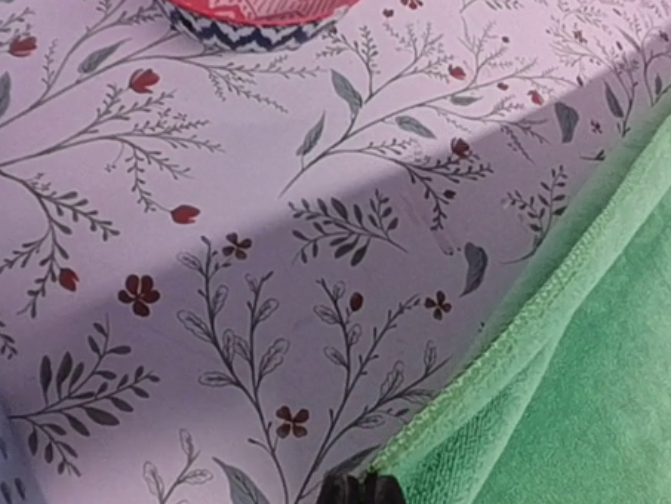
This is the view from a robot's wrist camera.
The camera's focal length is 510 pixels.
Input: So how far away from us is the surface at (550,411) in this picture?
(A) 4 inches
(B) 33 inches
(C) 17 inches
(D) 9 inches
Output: (D) 9 inches
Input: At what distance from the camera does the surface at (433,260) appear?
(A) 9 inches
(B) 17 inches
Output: (A) 9 inches
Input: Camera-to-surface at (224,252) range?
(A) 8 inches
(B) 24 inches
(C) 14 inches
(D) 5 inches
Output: (A) 8 inches
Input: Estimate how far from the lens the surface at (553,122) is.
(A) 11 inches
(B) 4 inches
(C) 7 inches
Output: (A) 11 inches
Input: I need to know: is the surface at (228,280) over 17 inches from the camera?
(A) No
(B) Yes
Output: (A) No
